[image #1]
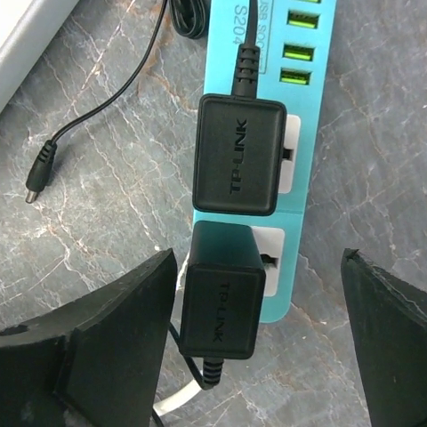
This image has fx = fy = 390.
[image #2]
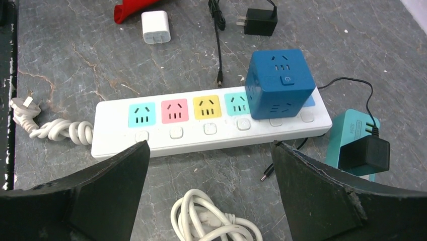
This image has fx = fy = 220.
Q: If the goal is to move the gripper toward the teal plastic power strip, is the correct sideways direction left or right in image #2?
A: right
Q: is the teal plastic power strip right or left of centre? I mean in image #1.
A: right
